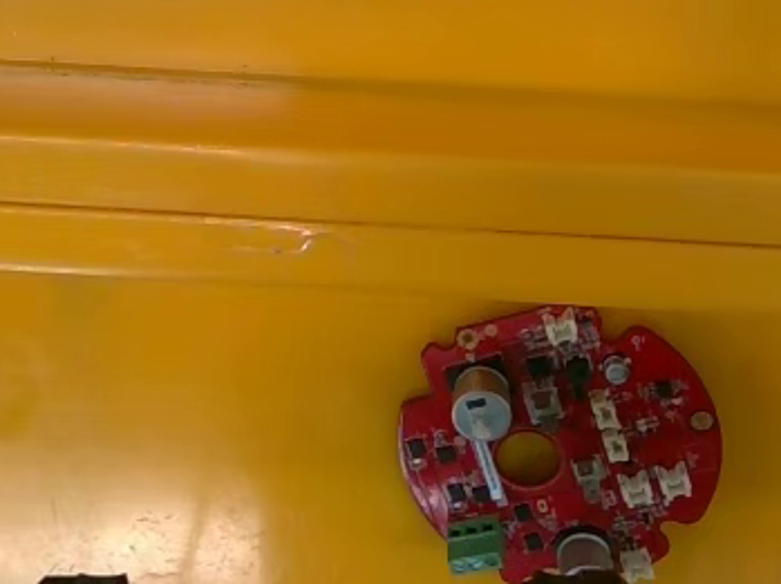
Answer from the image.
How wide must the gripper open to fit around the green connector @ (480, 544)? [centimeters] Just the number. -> 1.6
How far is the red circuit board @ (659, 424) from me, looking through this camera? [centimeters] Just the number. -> 24.7
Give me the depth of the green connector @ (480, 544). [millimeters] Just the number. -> 256
